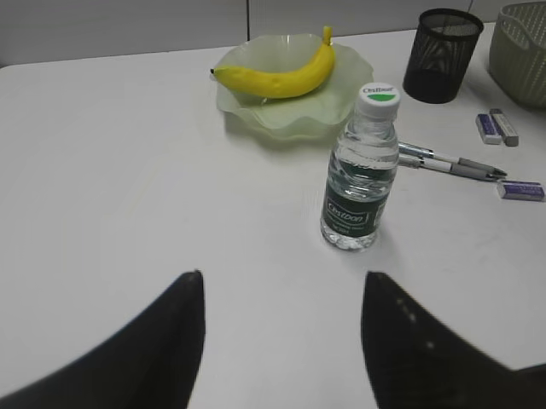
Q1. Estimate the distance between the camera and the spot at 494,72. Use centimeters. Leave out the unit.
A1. 63.0

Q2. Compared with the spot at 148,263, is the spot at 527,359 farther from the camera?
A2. No

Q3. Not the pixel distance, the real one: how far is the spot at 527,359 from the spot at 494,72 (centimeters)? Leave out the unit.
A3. 43.5

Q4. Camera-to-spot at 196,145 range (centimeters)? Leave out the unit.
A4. 53.5

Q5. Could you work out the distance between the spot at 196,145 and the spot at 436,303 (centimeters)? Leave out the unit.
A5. 33.0

